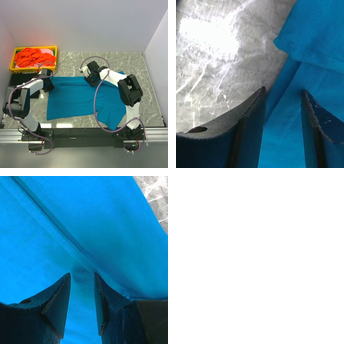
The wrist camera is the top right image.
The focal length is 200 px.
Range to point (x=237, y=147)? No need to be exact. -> around 0.08 m
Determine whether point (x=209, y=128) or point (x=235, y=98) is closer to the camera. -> point (x=209, y=128)
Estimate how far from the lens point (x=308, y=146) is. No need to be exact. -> around 0.09 m
